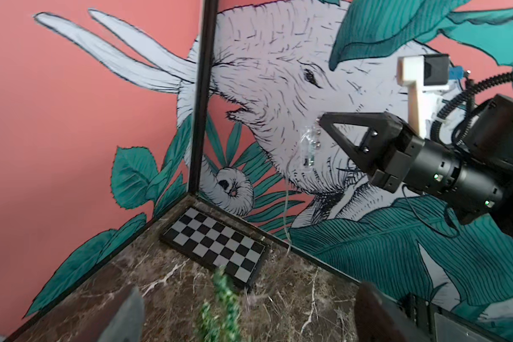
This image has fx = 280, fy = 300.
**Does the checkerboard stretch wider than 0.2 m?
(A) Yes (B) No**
B

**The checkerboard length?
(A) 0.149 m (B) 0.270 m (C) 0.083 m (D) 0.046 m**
B

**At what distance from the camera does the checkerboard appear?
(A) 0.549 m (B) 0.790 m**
B

